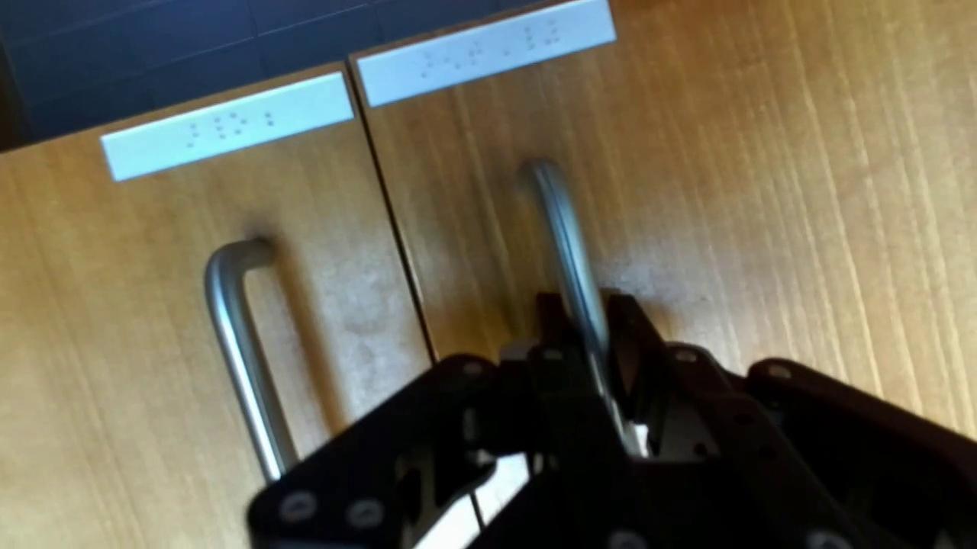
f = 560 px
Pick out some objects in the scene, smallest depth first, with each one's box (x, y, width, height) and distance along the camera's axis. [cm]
wooden cabinet: [366, 0, 611, 436], 16.9 cm
wooden cabinet: [0, 66, 430, 481], 17.9 cm

